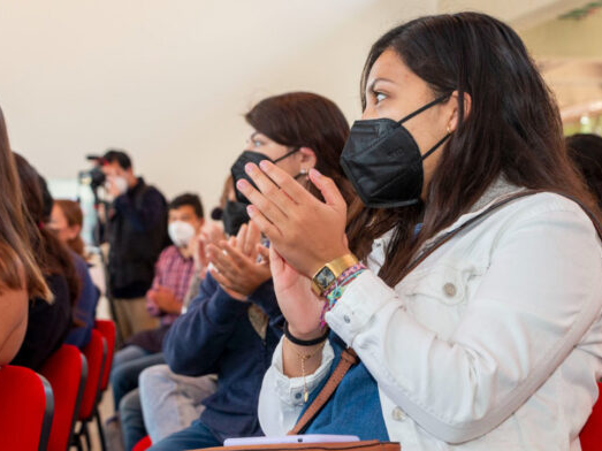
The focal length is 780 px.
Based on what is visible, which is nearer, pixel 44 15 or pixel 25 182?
pixel 25 182

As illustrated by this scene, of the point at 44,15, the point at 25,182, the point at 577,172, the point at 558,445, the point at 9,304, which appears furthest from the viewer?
the point at 44,15

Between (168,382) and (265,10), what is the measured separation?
4903 millimetres

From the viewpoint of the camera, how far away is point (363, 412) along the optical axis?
1.21m

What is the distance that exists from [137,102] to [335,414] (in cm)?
637

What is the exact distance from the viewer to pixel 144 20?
6939 millimetres

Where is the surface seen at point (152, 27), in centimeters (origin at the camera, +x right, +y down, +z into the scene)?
(-133, -177, 693)

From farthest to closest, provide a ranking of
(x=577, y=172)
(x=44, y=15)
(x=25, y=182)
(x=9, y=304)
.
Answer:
1. (x=44, y=15)
2. (x=25, y=182)
3. (x=9, y=304)
4. (x=577, y=172)

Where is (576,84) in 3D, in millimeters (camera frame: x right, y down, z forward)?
(3094, -1586, 8732)

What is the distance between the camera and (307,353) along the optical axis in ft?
4.57

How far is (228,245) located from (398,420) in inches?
34.2

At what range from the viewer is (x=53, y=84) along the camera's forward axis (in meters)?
7.00

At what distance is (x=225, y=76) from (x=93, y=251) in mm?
2018

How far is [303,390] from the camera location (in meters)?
1.39

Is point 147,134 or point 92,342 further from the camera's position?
point 147,134

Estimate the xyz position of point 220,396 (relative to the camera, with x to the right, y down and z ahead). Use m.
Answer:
(-0.22, 0.47, 2.15)

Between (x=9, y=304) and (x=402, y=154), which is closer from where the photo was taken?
(x=402, y=154)

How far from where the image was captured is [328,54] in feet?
22.3

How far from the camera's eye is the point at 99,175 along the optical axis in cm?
570

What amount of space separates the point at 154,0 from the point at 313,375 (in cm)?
606

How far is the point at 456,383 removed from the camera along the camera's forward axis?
1.02m

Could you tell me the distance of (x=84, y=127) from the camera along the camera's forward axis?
7177mm

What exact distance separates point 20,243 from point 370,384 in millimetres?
1091
